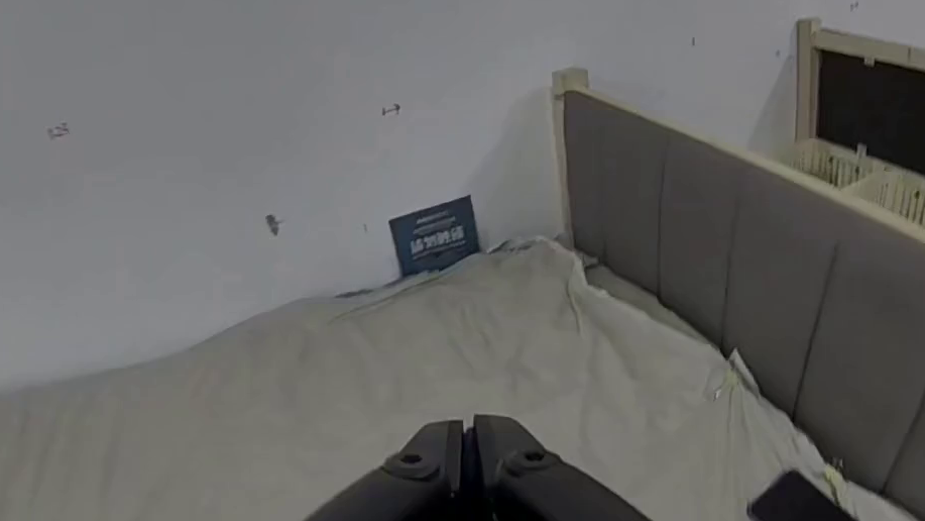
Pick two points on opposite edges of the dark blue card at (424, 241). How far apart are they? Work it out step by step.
Real size ≈ 17.4 cm
Endpoints: (396, 250), (476, 225)
Size in the image = √((476 − 396)² + (250 − 225)²) = 84 px
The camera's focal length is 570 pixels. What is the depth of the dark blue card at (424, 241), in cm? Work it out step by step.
Depth = focal length × real size / size in the image = 570 × 17.4 / 84 = 118.1 cm
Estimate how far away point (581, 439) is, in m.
0.671
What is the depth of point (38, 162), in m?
0.830
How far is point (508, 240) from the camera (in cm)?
120.8
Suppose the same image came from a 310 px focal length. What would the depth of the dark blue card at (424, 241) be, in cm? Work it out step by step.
Depth = focal length × real size / size in the image = 310 × 17.4 / 84 = 64.2 cm
